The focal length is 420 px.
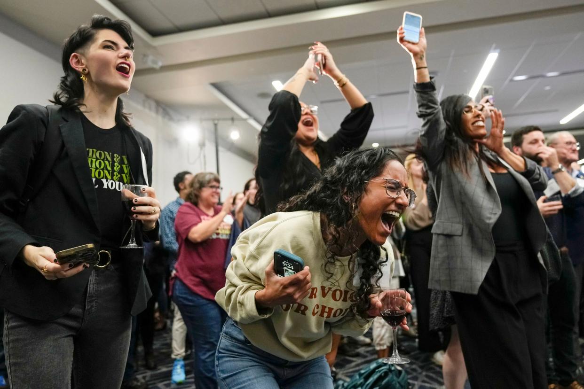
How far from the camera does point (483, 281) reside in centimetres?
181

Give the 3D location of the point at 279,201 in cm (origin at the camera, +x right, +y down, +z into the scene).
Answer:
(-5, 3, 175)

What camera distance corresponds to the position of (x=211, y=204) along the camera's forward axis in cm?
316

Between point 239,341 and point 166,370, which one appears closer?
point 239,341

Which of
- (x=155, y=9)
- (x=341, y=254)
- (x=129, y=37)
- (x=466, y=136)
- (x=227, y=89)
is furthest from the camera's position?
(x=227, y=89)

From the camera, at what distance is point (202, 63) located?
549 centimetres

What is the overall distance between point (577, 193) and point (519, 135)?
0.56 metres

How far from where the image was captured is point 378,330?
338cm

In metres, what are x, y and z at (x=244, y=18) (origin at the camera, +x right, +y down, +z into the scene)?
(-0.54, -1.99, 4.70)

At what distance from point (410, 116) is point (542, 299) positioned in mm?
7274

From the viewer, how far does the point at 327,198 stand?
124 centimetres

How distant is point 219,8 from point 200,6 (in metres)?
0.21

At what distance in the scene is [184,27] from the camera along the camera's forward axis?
4.86 metres

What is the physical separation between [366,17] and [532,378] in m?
3.87

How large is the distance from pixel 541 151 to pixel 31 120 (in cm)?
293

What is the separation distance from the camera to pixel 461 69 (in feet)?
20.9

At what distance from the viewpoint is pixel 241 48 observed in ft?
16.8

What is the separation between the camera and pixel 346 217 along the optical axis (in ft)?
3.82

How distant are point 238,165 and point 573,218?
893 centimetres

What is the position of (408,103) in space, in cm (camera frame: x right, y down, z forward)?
(221, -173, 785)

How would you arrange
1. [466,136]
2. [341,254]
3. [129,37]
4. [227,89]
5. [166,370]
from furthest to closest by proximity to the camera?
[227,89], [166,370], [466,136], [129,37], [341,254]

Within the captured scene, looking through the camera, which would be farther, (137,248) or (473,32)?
(473,32)

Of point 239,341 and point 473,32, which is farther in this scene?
point 473,32
